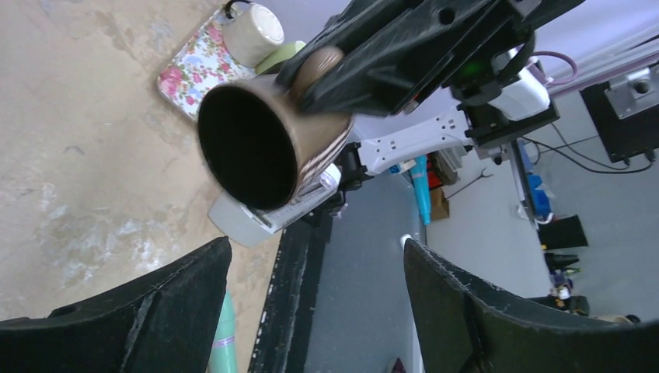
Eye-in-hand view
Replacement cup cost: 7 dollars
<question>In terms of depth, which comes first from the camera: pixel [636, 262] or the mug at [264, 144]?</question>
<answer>The mug at [264, 144].</answer>
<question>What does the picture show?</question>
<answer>A robot arm with a black gripper holds a brownish cup beside a beige table in a room with white walls.</answer>
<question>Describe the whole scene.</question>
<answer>A black robot gripper holds a light brown cup with a dark interior near a beige tabletop. A floral-patterned item and a pale cup-like object sit on the table, and a teal object is near the bottom edge. Behind the table are a grey floor, white walls and assorted equipment, with the camera's own black gripper fingers in the foreground.</answer>
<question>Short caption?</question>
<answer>Robot gripper holding a cup</answer>
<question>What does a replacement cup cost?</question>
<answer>A replacement cup costs 7 dollars.</answer>
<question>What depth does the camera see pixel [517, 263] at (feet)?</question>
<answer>8 feet.</answer>
